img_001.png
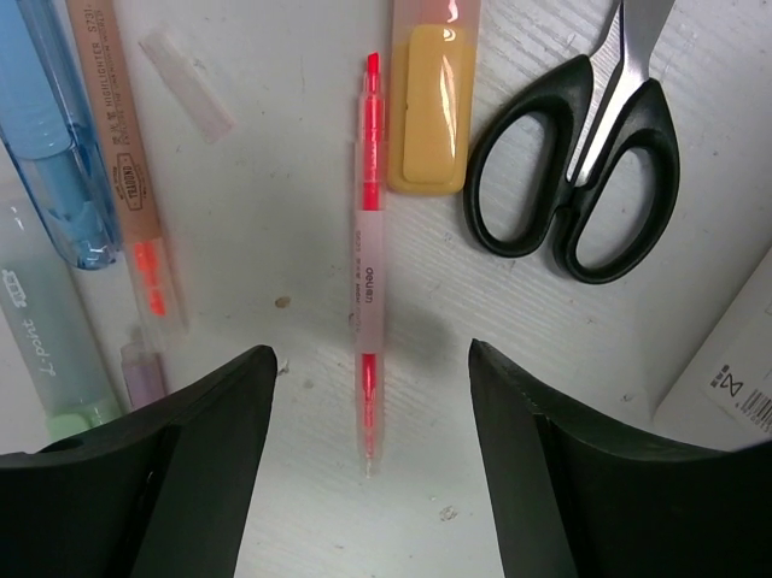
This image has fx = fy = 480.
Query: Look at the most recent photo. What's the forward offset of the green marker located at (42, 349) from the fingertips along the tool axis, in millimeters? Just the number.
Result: 8
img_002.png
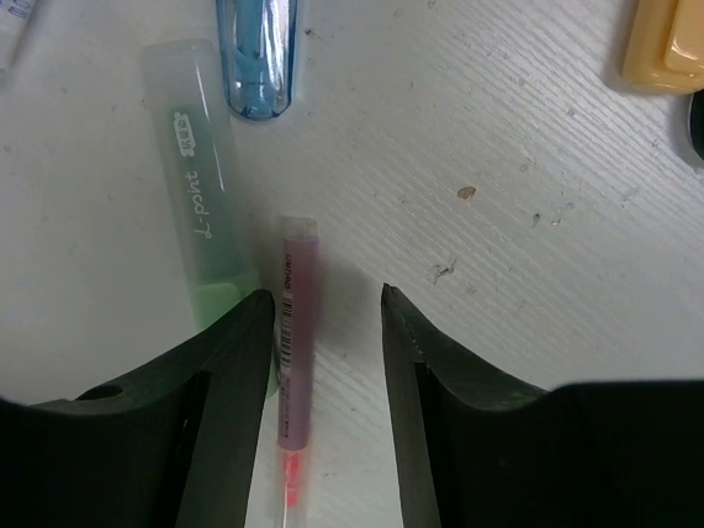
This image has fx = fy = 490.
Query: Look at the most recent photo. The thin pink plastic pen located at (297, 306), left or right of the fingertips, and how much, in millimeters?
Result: left: 10
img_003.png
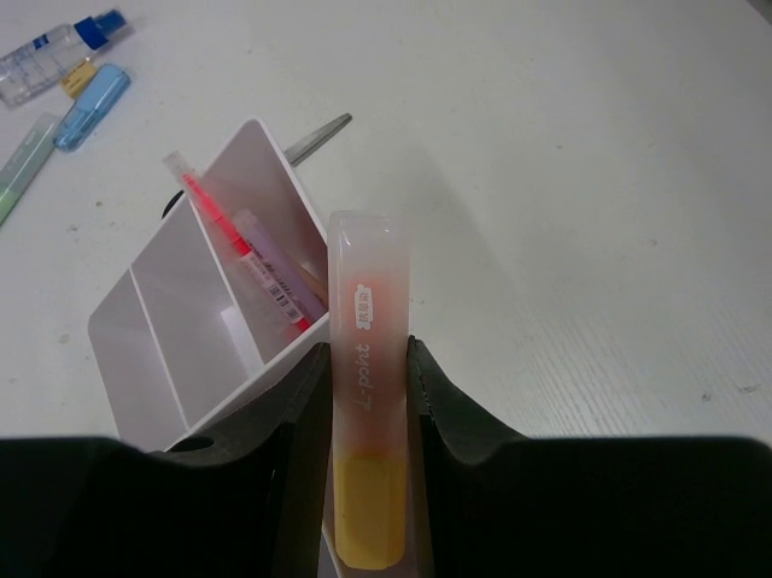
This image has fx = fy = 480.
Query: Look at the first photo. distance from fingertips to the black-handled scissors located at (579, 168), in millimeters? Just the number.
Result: 85
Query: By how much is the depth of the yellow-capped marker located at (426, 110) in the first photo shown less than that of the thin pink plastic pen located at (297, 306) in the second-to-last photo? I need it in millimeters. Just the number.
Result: 29
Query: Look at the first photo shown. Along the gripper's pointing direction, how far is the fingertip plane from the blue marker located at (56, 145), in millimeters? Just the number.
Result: 43
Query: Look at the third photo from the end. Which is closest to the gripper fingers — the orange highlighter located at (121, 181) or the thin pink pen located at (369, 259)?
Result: thin pink pen
